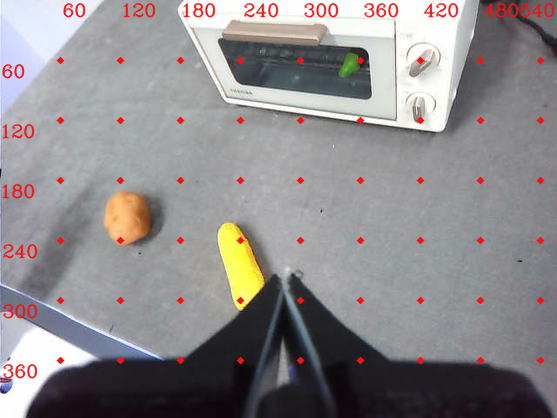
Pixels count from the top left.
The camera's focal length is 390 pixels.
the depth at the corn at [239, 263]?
Around 49.6 centimeters.
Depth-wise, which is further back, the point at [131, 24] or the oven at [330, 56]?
The point at [131, 24] is the more distant one.
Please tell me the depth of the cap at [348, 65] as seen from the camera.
The camera is 52.2 centimeters from the cap at [348, 65].
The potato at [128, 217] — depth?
About 56.4 centimeters.
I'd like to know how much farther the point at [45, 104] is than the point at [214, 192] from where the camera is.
By about 22.3 centimeters.
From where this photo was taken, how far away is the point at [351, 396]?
Maybe 5.7 centimeters.
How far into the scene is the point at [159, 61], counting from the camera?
82.1 centimeters from the camera.
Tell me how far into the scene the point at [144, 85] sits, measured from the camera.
I'd estimate 79.2 centimeters.
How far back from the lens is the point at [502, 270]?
Around 45.6 centimeters.
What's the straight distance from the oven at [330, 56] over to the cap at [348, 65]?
Looks like 3.4 centimeters.
